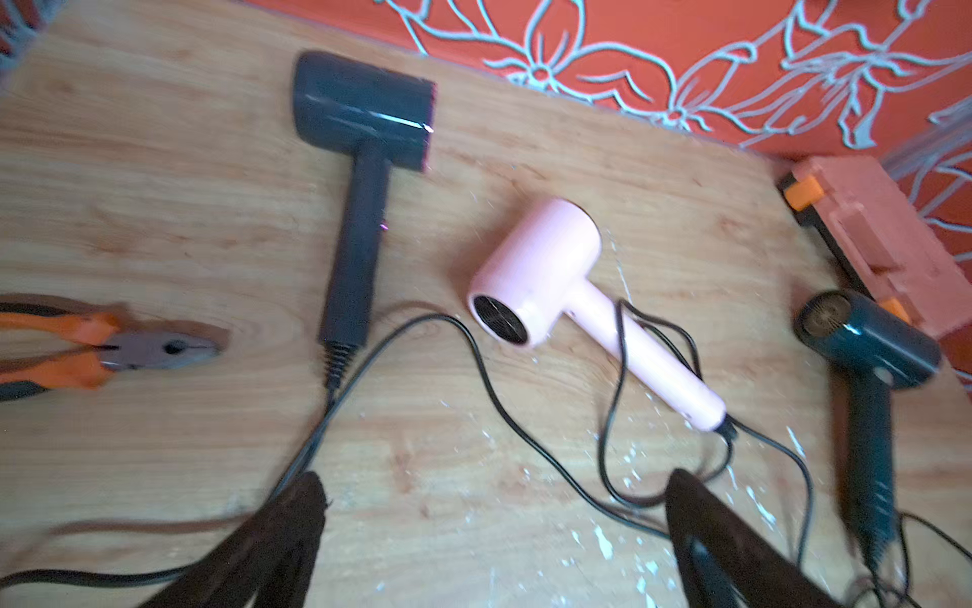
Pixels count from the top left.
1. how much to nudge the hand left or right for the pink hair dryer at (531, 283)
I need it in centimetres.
That's 3.0 cm to the right.
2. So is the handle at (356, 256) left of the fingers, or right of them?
Should be left.
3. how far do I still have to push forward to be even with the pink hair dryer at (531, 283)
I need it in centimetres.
Something like 16.5 cm.
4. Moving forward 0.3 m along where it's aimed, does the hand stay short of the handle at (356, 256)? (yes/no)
no
